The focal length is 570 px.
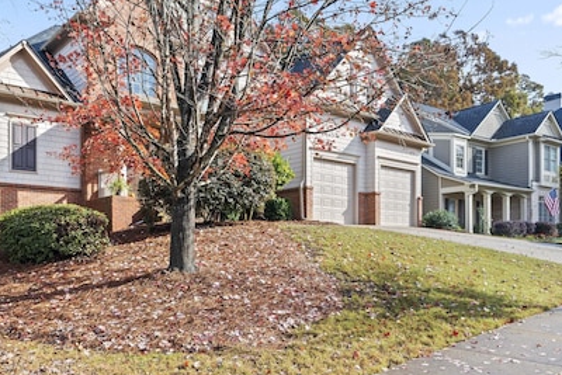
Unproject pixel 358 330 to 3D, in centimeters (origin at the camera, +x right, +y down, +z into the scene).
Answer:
(95, 176, 724)

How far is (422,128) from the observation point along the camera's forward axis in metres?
23.8

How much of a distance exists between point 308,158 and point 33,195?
8714 millimetres

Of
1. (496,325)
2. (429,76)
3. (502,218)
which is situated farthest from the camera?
(502,218)

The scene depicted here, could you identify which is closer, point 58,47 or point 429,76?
point 429,76

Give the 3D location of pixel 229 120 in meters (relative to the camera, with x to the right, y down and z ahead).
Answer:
(-0.75, -0.98, 8.15)

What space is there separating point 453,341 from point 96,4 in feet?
22.7

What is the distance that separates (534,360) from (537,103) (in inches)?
1802

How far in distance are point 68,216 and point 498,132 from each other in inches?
1070

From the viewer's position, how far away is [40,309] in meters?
8.33

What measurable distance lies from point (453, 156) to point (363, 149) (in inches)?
362

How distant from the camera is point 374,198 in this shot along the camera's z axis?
21.1 meters

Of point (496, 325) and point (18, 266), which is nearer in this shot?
point (496, 325)

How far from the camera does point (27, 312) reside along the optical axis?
8302 mm

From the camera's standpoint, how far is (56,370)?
5816 mm

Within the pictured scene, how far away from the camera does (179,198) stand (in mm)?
9132

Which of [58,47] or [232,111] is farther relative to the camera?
[58,47]

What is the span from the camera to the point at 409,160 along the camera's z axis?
2315 centimetres

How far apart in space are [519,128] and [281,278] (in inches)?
1043

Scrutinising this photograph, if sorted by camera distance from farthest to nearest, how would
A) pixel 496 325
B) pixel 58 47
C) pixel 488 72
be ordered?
pixel 488 72, pixel 58 47, pixel 496 325

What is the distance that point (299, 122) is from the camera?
8690mm

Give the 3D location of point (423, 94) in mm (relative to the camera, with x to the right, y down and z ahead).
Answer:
(2223, -1467, 9031)

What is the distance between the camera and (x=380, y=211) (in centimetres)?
2156
